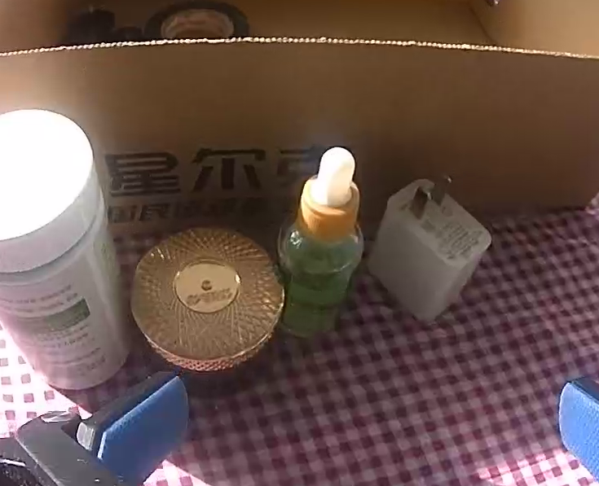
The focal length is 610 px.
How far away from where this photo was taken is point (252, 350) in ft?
0.662

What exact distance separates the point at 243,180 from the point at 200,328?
0.070m

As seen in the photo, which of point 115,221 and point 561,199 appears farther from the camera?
point 561,199

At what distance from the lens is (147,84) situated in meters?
0.196

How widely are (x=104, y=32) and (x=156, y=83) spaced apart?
0.164 metres

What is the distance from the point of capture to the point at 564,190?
28.4 centimetres

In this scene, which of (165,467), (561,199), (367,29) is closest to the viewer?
(165,467)

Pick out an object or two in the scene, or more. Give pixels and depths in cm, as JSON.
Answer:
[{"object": "white bottle", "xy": [42, 240], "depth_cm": 15.1}, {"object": "cardboard box", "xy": [323, 110], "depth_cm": 21.8}]

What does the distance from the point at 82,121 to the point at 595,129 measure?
21.3 cm

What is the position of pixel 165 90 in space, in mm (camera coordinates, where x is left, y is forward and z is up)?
(46, 200, 51)

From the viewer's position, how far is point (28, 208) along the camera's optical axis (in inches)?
5.87

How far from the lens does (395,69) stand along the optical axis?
20.5 centimetres

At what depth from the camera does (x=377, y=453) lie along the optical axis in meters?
0.219

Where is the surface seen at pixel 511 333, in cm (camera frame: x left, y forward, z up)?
(-9.1, 25.3, -4.0)

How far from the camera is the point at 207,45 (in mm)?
186

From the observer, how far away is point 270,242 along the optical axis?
0.880 feet

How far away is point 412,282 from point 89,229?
0.434ft

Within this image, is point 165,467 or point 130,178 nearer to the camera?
point 165,467
